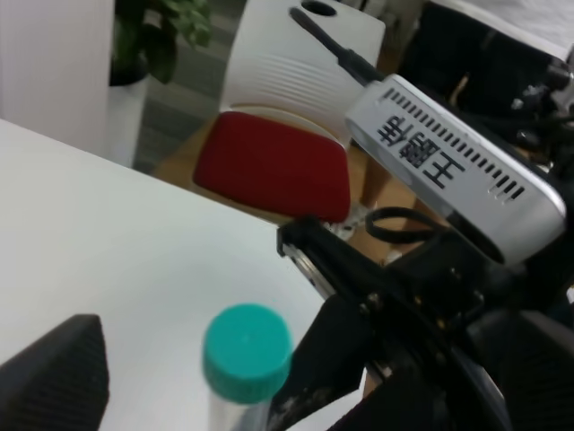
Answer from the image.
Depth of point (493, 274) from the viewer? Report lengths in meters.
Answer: roughly 0.210 m
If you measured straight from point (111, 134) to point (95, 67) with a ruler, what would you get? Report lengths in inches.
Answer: roughly 14.9 in
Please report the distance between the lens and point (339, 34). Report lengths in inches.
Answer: roughly 54.2 in
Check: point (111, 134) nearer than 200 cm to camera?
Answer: yes
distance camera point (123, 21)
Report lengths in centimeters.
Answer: roughly 122.1 cm
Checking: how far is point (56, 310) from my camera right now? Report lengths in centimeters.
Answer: roughly 51.3 cm
